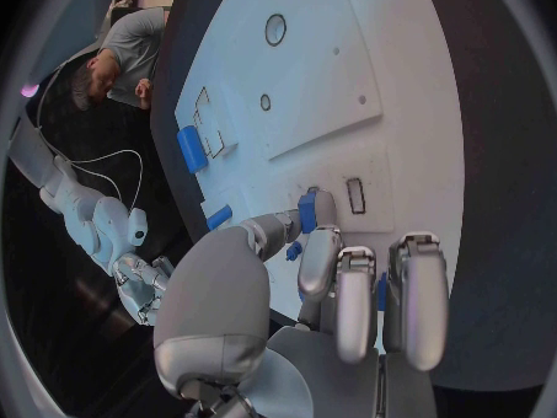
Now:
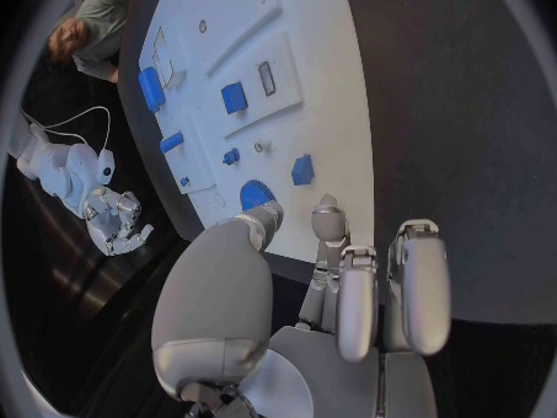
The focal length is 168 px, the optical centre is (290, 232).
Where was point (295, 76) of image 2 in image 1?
[391, 203]
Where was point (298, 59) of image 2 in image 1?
[395, 183]
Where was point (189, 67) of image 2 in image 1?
[242, 140]
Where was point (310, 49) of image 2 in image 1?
[411, 176]
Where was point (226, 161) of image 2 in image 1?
[289, 258]
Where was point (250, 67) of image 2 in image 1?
[335, 176]
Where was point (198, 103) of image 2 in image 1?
[253, 184]
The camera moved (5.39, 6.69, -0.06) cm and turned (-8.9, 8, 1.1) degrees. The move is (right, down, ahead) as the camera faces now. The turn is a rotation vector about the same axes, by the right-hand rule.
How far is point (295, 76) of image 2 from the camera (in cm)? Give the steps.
Match in image 1: (391, 203)
Lens distortion: too large to triangulate
Depth ≈ 11.6 cm
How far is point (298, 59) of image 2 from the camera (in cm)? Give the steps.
Match in image 1: (395, 183)
Lens distortion: too large to triangulate
Depth ≈ 11.0 cm
